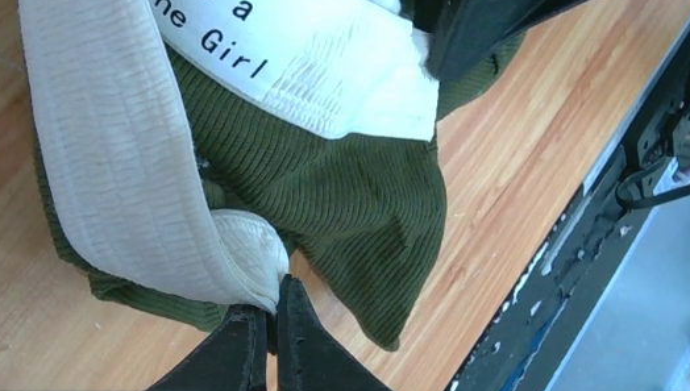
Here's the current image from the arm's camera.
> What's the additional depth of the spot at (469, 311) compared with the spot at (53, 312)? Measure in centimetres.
~17.1 centimetres
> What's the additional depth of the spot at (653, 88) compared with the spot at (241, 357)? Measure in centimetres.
~33.6 centimetres
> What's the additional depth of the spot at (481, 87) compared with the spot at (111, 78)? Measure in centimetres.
~11.8 centimetres
